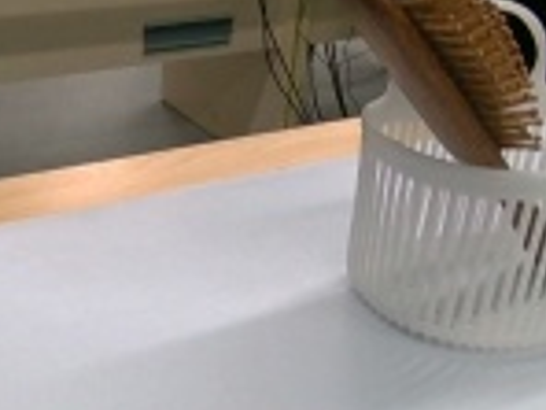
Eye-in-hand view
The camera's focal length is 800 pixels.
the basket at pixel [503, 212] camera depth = 35.5cm
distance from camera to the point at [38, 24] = 147.1cm
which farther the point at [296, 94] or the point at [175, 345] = The point at [296, 94]
